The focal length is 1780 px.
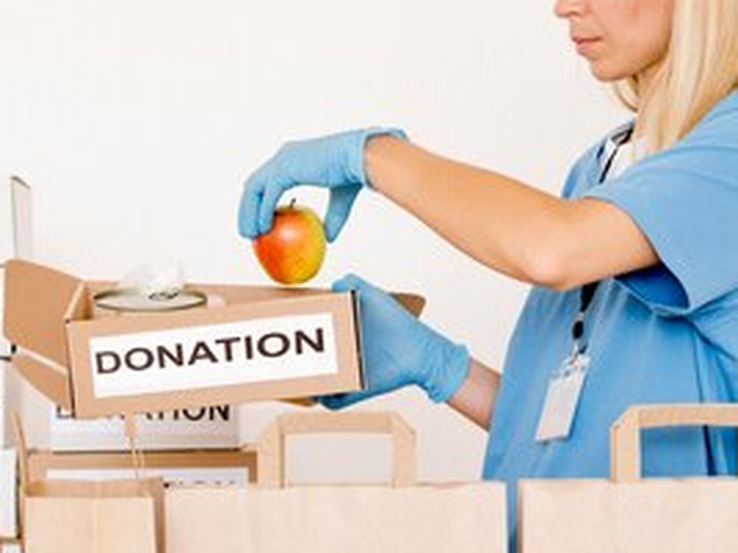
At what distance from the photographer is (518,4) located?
9.82 ft

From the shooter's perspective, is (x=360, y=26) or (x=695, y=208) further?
(x=360, y=26)

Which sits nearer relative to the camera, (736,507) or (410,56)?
(736,507)

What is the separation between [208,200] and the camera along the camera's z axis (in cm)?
300

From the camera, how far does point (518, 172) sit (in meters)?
3.00

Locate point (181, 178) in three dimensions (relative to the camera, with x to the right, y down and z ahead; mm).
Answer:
(-314, -163, 3004)

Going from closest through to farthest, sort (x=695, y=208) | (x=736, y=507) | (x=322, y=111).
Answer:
(x=736, y=507) → (x=695, y=208) → (x=322, y=111)

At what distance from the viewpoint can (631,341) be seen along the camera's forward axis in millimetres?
1848

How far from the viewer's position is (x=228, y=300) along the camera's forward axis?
1.59m

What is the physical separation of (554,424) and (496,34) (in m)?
1.24

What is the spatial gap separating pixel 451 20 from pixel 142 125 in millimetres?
545

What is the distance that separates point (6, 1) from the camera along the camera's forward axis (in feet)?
9.95

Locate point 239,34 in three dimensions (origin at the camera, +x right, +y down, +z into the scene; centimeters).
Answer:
(-22, -40, 301)

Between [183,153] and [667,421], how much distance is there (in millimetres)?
1733

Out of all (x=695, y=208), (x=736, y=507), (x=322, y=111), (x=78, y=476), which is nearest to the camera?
(x=736, y=507)

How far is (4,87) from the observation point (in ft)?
9.91

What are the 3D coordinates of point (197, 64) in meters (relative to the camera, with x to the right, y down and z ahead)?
(-0.29, -0.35, 3.02)

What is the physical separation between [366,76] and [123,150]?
16.8 inches

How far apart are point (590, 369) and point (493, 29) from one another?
1.24 meters

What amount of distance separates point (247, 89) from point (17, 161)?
40cm

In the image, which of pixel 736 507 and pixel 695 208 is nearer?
pixel 736 507

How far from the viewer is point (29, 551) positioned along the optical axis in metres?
1.32

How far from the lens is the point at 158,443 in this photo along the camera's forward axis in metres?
2.35
